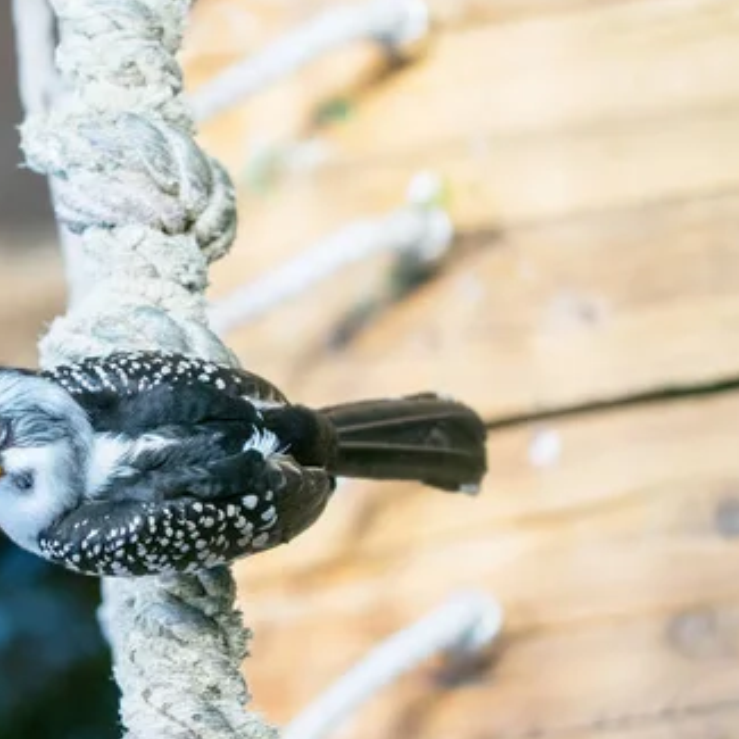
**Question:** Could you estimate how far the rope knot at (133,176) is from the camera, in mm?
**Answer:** 1210 mm

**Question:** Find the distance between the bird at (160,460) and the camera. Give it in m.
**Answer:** 1.223 m

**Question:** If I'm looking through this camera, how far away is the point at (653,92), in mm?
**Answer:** 1585 mm

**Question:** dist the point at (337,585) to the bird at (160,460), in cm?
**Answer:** 36.0 cm

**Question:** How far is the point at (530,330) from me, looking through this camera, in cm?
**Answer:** 156.9 cm

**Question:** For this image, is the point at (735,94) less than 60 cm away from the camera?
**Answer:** no

